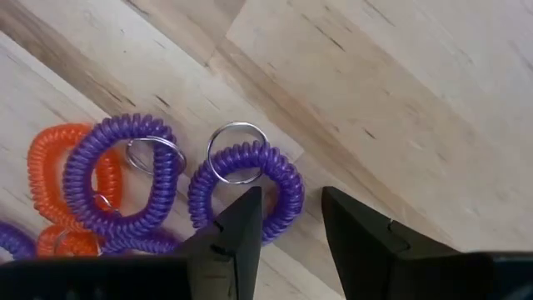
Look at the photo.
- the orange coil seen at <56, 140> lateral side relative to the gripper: Left
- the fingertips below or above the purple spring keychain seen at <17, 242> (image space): Above
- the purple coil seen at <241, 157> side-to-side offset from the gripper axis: 0.021m left
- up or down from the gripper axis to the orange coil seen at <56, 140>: Up
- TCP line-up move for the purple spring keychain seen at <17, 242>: 0.137m left / 0.035m down
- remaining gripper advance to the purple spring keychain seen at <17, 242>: 0.014m
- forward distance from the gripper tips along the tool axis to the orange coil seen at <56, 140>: 0.011m
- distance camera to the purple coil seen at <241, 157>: 0.101m
